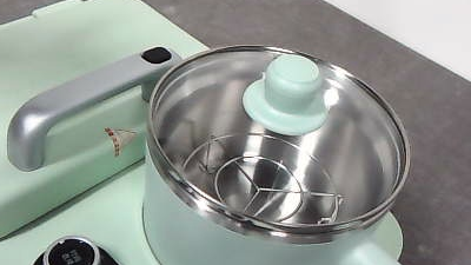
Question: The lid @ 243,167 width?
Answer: 4.2 inches

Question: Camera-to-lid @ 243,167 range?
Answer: 15.1 inches

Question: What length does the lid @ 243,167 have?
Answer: 6.1 inches

